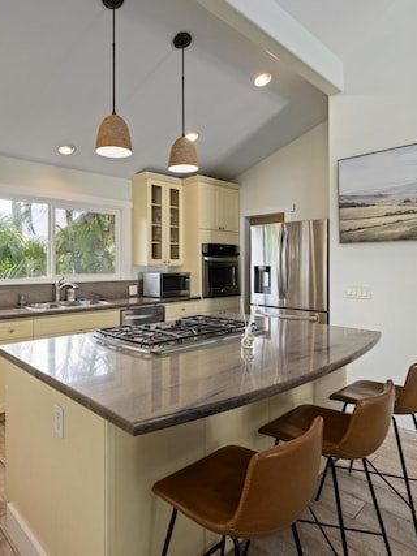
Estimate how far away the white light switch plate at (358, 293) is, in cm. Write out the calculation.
Edge pixels: (344, 292), (371, 293)
True size ≈ 24.0 cm
Size in the image = √((371 − 344)² + (293 − 292)²) = 27 px
Focal length ≈ 370 px
Depth = focal length × true size ÷ size in the image = 370 × 24.0 ÷ 27 = 328.9 cm
